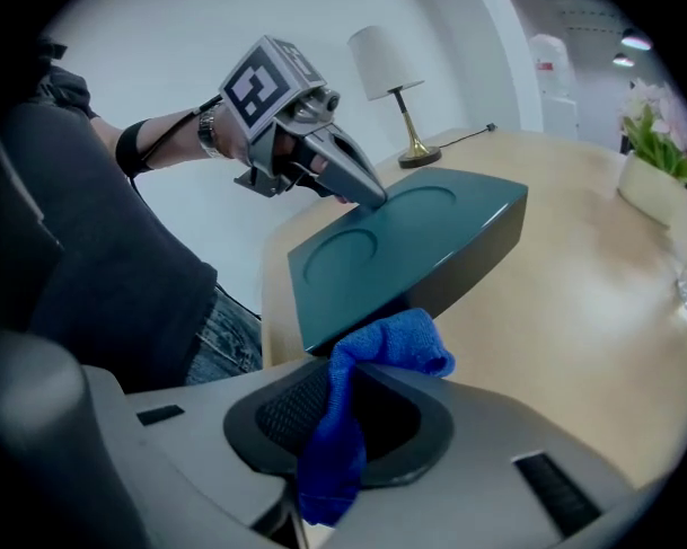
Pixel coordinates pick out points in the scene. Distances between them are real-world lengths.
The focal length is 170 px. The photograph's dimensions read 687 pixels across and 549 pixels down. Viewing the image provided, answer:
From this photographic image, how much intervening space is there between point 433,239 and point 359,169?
0.101 meters

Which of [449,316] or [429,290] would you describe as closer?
[429,290]

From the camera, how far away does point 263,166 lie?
0.437 feet

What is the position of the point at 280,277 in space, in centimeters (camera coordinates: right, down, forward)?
(-13.3, 0.7, 34.6)

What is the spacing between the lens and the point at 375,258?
138 mm

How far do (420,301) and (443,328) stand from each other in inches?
2.14

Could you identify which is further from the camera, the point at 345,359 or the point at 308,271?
the point at 308,271

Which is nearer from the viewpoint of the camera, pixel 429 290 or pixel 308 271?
pixel 429 290

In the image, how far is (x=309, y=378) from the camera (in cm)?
8.0

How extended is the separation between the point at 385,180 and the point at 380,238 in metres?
0.384

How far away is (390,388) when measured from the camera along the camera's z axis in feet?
0.222

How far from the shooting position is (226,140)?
5.36 inches

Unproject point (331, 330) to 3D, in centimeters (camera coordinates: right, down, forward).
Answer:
(-0.9, 4.1, 11.9)

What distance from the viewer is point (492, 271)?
0.143 m

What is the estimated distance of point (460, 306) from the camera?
0.461 feet

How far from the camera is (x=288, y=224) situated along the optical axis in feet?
1.908

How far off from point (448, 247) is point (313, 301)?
0.113m

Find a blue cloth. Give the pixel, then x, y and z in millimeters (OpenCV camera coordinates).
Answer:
(349, 408), at (4, 87, 93)
